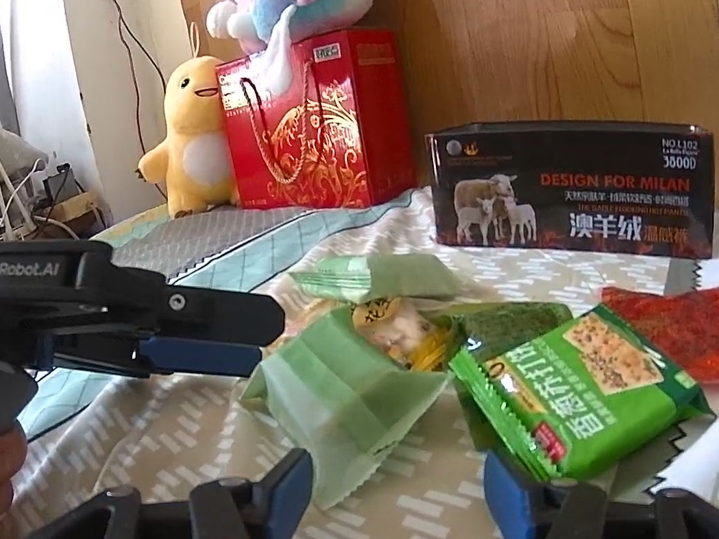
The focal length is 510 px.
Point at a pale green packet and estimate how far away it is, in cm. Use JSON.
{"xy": [364, 277], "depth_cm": 25.0}
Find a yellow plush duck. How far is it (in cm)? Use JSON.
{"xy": [193, 166], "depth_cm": 61.4}
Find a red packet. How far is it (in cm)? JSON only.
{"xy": [691, 327], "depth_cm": 20.2}
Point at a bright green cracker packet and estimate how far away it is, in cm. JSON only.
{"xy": [581, 395], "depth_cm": 16.3}
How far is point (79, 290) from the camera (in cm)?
12.2
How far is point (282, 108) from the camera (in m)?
0.53
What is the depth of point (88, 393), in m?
0.27
